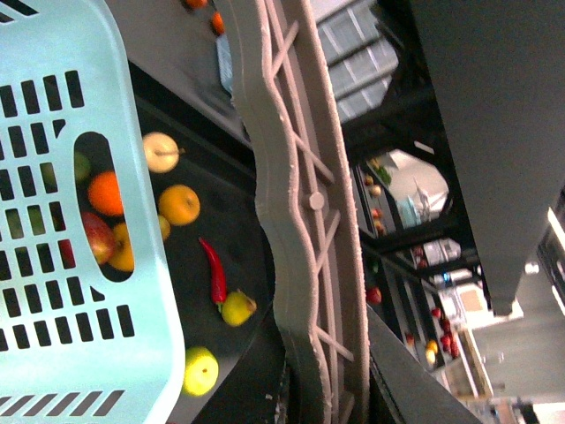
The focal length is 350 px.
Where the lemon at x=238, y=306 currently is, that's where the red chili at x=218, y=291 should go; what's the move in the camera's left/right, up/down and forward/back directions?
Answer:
0.043 metres to the right, then 0.034 metres down, then 0.006 metres forward.
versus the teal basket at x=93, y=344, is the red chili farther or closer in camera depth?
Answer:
Farther.
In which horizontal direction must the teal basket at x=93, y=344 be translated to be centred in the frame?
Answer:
Right.
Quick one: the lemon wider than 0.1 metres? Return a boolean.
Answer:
False
